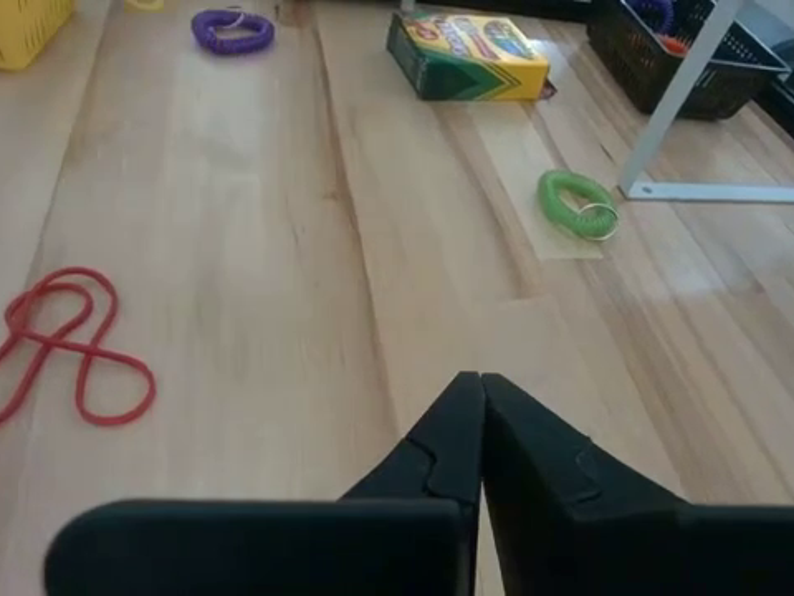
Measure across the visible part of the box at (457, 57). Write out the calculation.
Real size: about 10.6 cm
Opposite edges: (394, 57), (543, 57)
Size in pixels = 543 - 394 = 149 px
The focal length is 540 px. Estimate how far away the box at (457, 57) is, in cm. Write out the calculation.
Distance = focal length * real size / size in pixels = 540 * 10.6 / 149 = 38.4 cm
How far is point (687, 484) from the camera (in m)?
0.218
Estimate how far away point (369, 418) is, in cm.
20.8
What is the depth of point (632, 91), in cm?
42.7
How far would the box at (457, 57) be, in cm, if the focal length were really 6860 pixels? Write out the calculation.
Distance = focal length * real size / size in pixels = 6860 * 10.6 / 149 = 488.0 cm
